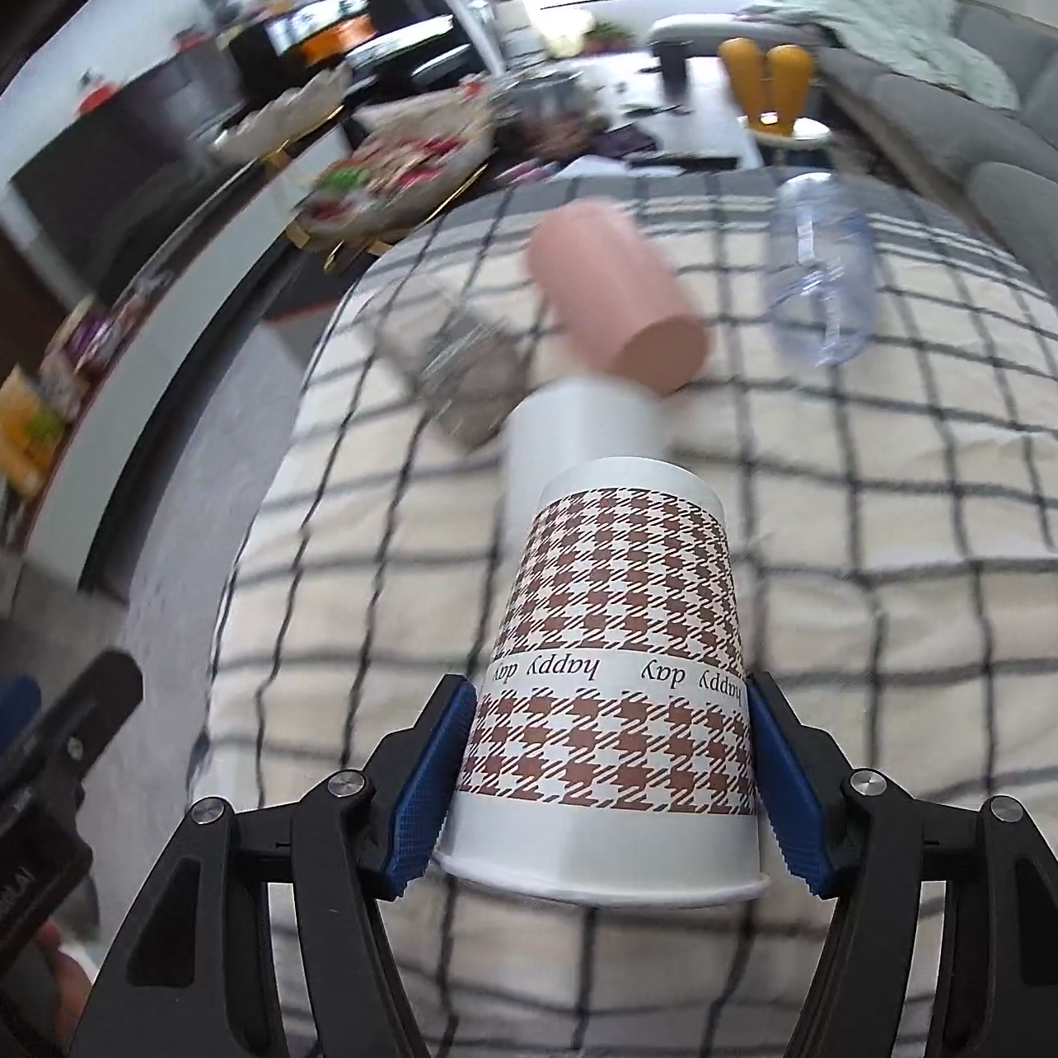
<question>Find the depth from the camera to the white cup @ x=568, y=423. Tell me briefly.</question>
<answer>Approximately 18.3 cm.</answer>
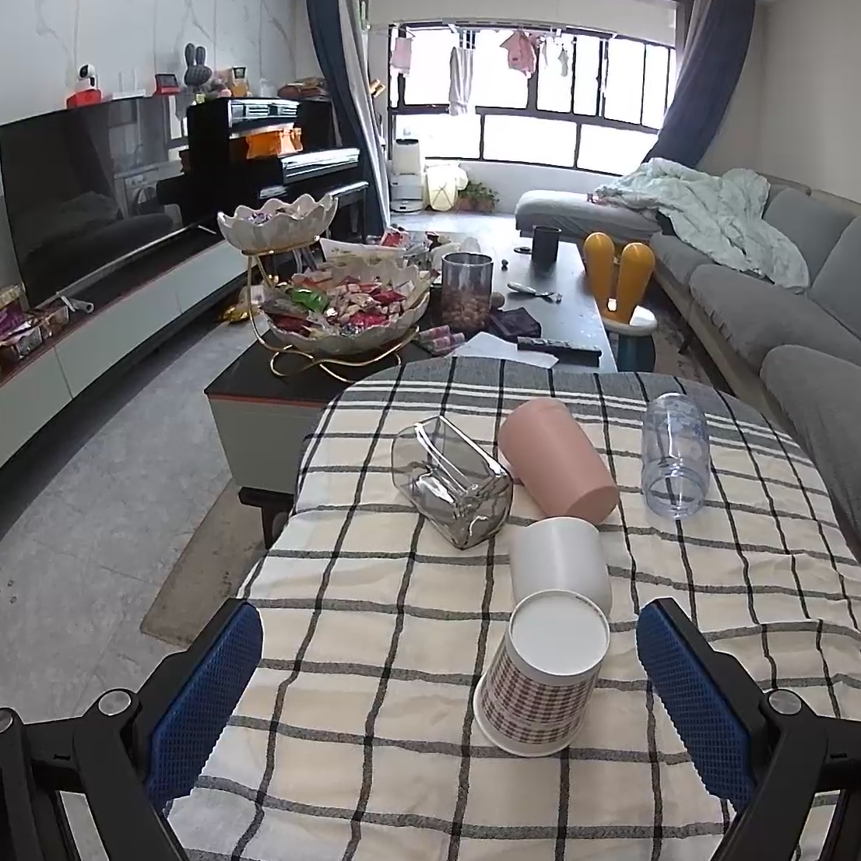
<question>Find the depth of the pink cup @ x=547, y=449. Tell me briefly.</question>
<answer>Approximately 38.9 cm.</answer>
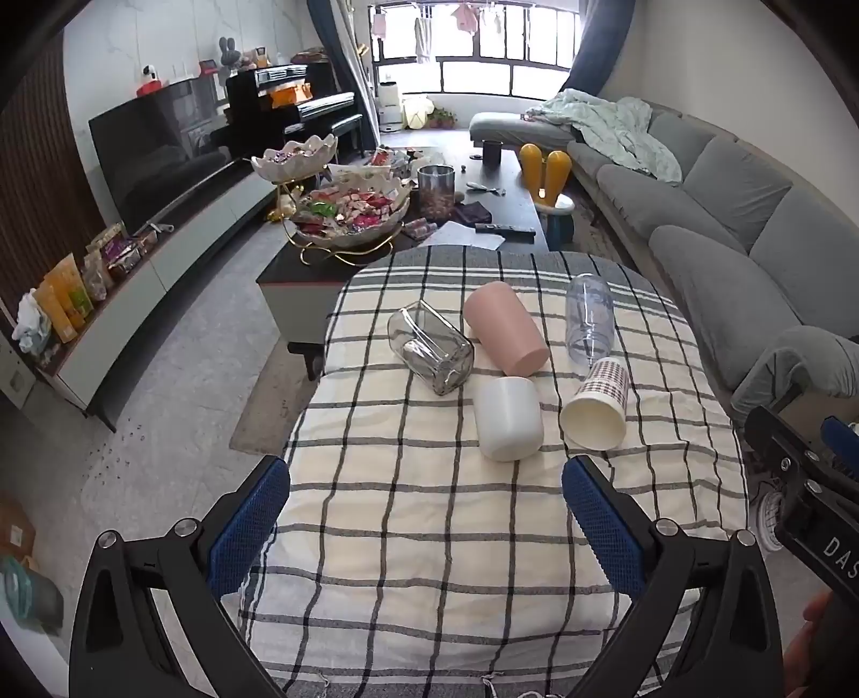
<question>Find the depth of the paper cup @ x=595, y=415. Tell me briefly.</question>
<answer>Approximately 30.0 cm.</answer>
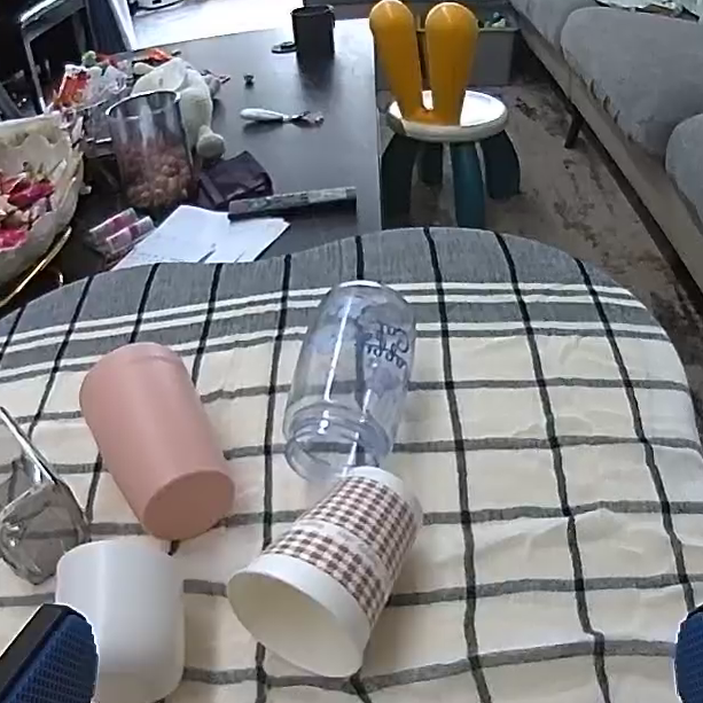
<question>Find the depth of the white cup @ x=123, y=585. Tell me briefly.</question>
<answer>Approximately 31.3 cm.</answer>
